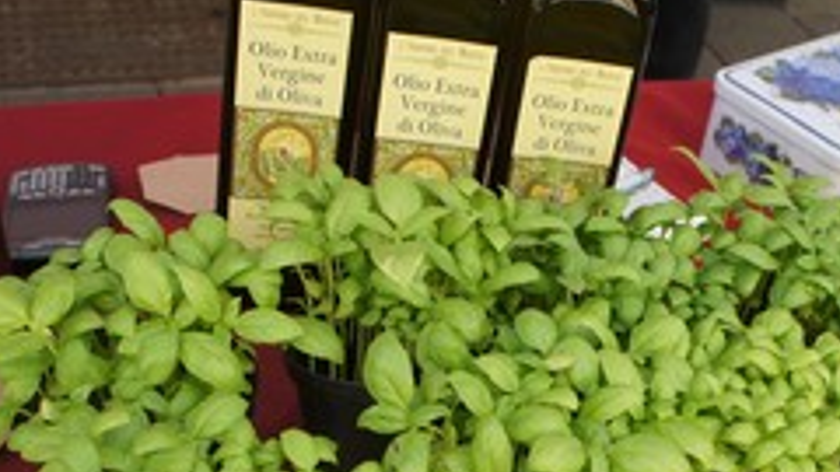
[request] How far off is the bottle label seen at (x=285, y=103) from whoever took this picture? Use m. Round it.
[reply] It's about 0.81 metres away.
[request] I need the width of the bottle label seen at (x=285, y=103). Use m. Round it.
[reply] Looks like 0.05 metres.
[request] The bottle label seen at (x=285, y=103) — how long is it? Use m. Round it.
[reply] close to 0.11 metres
